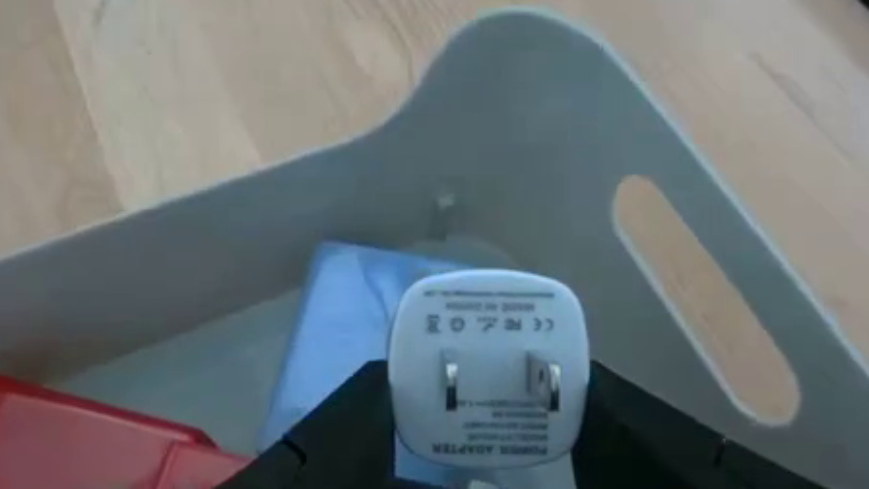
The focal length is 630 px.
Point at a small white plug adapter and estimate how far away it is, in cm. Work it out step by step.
Location: (489, 359)
Opposite edges: (388, 369), (588, 369)
Size in the image = 588 - 388 = 200 px
Physical size: about 3.0 cm
Distance = focal length * physical size / size in the image = 630 * 3.0 / 200 = 9.4 cm
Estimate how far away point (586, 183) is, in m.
0.147
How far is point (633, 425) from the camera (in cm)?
7.8
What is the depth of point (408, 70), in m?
0.231
